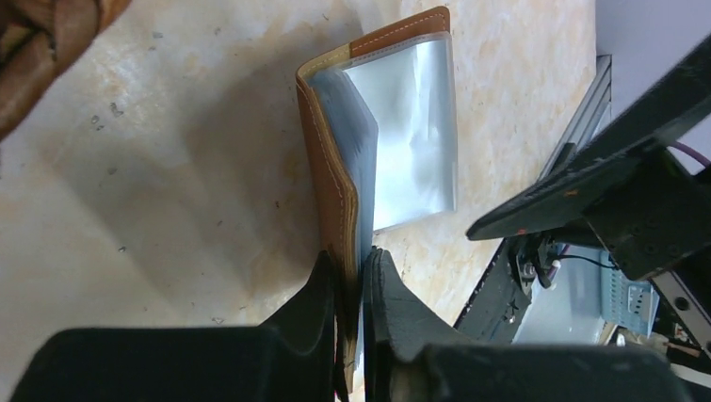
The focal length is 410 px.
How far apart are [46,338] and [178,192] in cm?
5.9

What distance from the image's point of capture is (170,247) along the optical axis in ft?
0.481

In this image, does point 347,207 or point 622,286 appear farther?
point 622,286

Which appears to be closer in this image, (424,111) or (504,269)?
(424,111)

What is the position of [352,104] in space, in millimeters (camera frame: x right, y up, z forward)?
(-1, 32, 134)

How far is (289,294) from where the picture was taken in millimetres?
193

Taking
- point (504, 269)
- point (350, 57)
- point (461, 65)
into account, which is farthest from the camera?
point (504, 269)

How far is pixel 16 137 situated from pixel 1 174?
0.035ft

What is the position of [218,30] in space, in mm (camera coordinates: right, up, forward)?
(-50, 62, 149)

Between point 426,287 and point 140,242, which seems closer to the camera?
point 140,242

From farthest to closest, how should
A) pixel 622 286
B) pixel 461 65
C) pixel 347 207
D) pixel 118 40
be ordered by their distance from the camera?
pixel 622 286 → pixel 461 65 → pixel 118 40 → pixel 347 207

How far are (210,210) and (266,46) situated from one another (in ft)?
0.229

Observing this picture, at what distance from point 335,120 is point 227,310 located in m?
0.095

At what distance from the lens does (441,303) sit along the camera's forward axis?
1.020ft

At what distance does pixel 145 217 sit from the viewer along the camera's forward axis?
13.8 cm

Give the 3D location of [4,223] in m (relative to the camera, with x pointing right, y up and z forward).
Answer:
(-0.096, -0.006, 0.111)

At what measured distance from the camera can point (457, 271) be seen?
12.74 inches

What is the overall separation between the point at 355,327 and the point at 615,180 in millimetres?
138

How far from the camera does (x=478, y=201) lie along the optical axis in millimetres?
337

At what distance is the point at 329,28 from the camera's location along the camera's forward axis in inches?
7.46

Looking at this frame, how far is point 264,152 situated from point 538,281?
410 millimetres

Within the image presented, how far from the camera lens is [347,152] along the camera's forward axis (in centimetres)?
11.3

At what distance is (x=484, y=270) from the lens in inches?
14.40
